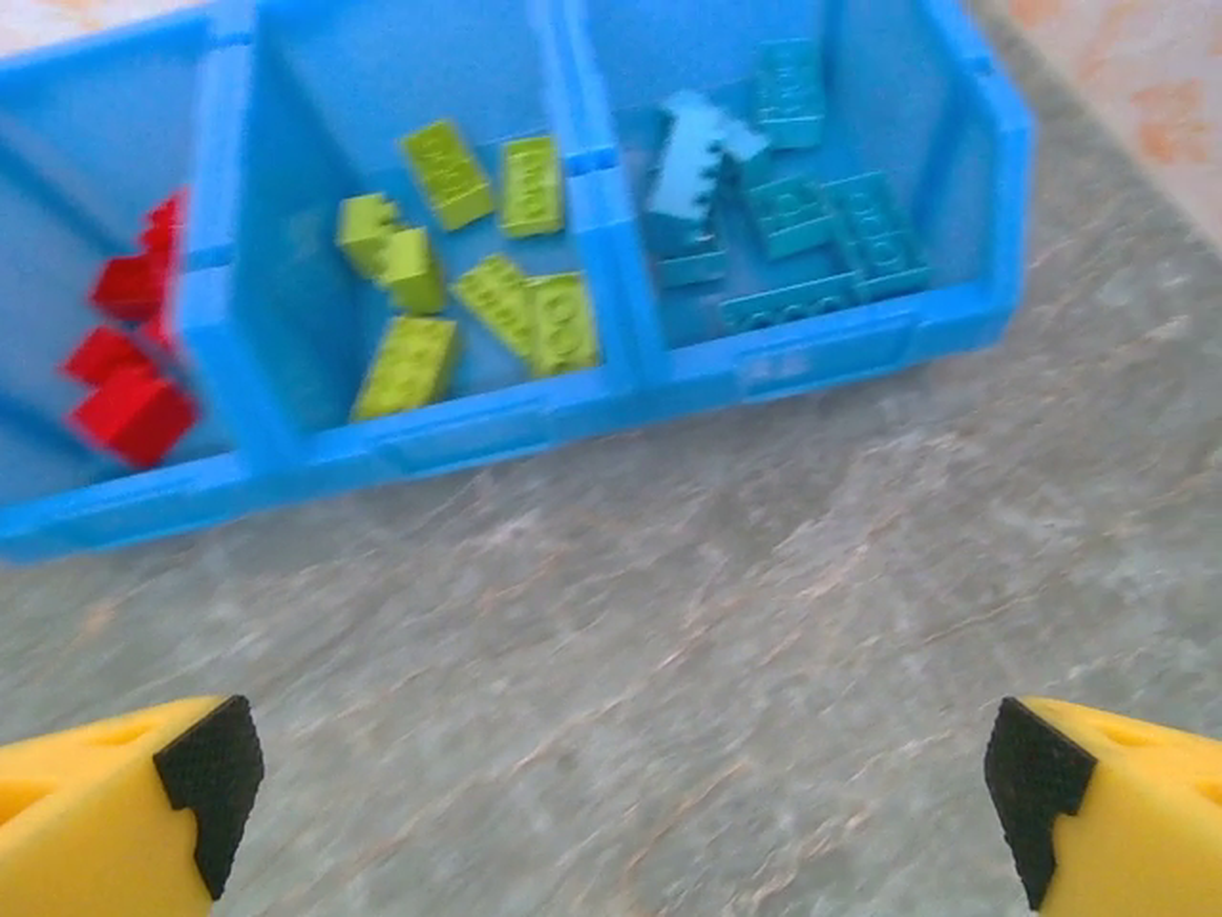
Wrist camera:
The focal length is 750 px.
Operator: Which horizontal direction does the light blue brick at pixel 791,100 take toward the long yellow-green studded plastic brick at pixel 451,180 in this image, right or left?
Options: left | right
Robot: left
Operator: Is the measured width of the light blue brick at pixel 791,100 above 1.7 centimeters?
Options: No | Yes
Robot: Yes
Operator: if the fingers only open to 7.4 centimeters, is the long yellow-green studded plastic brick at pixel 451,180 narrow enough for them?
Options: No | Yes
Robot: Yes
